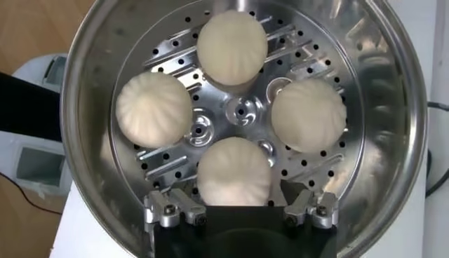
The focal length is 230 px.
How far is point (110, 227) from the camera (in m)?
0.168
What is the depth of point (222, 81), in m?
0.248
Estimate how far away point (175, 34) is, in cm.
26.7
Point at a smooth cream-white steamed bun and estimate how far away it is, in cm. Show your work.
Pixel: (309, 109)
Edge pixels: (271, 116), (346, 116)
Apparent size = 346 - 271 = 75 px
True size ≈ 7.2 cm
Distance = focal length * true size / apparent size = 230 * 7.2 / 75 = 22.1 cm
